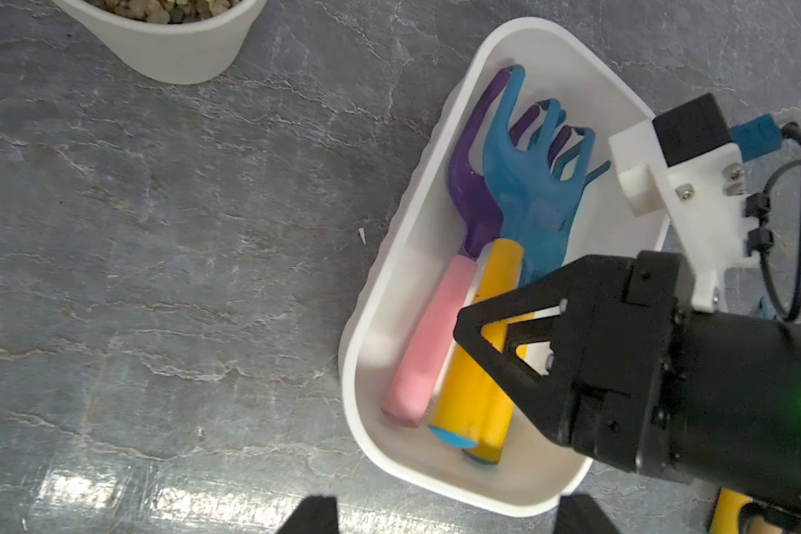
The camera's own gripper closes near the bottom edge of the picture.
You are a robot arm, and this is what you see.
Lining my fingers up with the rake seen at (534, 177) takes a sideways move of 5.7 centimeters right.
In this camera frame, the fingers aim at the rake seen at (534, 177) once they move up.
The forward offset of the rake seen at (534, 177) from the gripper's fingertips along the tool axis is 19.9 centimeters.
